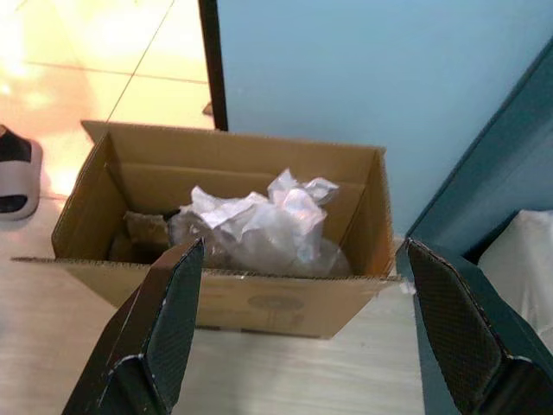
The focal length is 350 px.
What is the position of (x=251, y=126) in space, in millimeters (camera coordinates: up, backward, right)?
(127, -578, -36)

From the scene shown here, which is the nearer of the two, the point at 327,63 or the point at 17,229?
the point at 327,63

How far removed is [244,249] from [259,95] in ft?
0.78

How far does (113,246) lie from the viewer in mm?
586

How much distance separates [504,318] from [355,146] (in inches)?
16.76

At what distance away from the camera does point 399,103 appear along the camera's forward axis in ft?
1.66

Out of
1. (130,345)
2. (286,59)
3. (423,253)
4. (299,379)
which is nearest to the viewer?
(130,345)

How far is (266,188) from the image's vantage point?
545 mm

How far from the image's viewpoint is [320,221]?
443mm

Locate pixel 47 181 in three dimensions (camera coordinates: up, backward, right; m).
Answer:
(0.059, -0.939, -0.603)

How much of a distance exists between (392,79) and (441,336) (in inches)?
17.87

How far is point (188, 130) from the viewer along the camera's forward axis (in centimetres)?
48.2

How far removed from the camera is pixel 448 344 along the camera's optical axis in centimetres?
8.6

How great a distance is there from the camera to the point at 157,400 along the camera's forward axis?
0.236 ft

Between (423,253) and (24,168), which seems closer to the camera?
(423,253)

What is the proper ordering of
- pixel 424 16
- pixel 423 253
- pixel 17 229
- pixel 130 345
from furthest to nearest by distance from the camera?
pixel 17 229, pixel 424 16, pixel 423 253, pixel 130 345

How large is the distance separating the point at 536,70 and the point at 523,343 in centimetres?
49.3

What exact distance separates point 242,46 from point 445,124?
323mm

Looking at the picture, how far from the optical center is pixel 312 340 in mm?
723

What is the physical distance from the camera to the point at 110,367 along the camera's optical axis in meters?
0.06

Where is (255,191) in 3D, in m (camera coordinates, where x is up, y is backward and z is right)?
(0.019, -0.552, -0.027)

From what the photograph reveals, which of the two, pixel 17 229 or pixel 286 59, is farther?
pixel 17 229
